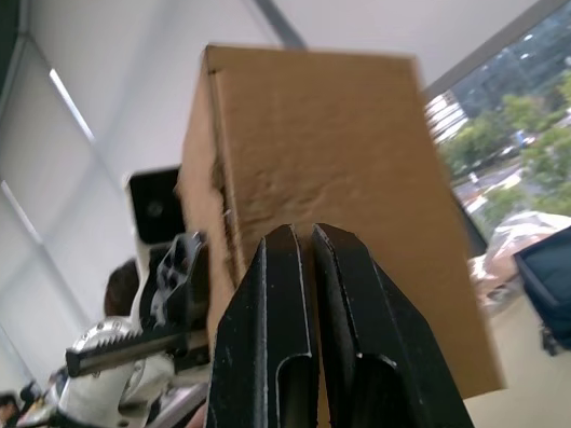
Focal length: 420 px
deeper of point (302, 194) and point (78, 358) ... Point (78, 358)
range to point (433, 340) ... 6.5 cm
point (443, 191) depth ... 12.0 cm
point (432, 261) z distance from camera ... 11.5 cm
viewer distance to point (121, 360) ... 18.1 cm
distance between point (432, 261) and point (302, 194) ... 4.0 cm
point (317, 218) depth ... 10.9 cm
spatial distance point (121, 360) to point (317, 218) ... 12.4 cm
